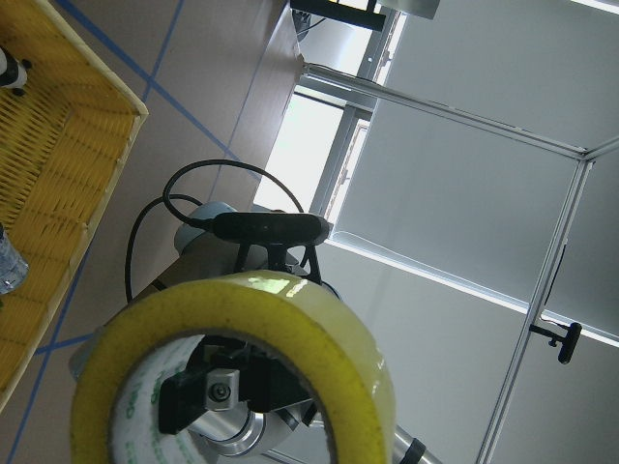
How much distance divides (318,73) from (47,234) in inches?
42.46

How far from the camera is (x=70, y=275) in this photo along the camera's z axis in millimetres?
472

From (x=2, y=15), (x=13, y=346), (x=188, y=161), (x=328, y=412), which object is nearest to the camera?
(x=328, y=412)

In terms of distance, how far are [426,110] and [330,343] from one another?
1.361 meters

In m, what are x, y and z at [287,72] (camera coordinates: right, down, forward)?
(-0.062, -0.461, 1.286)

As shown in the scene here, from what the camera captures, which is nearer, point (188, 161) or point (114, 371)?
point (114, 371)

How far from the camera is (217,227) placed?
343mm

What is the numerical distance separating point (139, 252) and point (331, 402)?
71.4 centimetres

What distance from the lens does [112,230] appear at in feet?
2.205

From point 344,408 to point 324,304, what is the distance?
0.038 m

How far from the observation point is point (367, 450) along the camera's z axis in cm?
13.8

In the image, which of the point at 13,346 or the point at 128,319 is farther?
the point at 13,346

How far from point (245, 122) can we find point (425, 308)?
1.826 metres

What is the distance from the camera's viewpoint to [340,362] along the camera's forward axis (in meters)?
0.139

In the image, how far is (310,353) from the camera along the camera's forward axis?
140 mm

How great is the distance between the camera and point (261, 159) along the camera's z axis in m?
1.340

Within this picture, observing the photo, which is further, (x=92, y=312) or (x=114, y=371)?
(x=92, y=312)

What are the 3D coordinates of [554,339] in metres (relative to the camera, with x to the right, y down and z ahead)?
(0.729, 0.315, 1.332)

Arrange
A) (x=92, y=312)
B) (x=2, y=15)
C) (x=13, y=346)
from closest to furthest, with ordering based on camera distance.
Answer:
1. (x=2, y=15)
2. (x=13, y=346)
3. (x=92, y=312)

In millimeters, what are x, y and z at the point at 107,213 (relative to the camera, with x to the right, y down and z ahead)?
(-290, -30, 645)

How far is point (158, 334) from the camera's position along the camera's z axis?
0.499 ft

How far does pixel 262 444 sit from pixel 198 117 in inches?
23.03

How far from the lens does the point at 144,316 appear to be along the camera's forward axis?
153 mm
